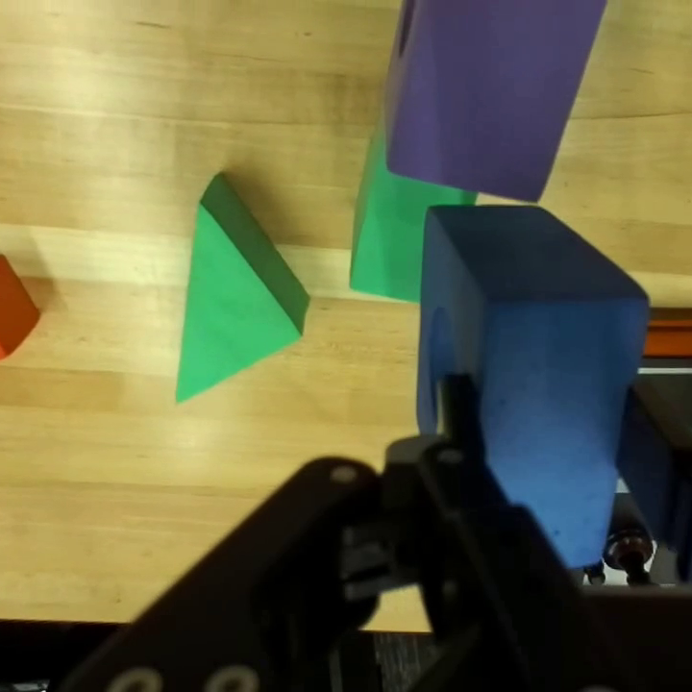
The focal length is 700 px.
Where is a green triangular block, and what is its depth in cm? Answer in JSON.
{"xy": [249, 299], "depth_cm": 30.0}
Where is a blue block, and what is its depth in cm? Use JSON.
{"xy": [534, 310], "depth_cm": 14.5}
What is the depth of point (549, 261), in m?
0.17
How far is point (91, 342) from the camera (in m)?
0.35
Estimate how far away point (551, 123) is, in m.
0.15
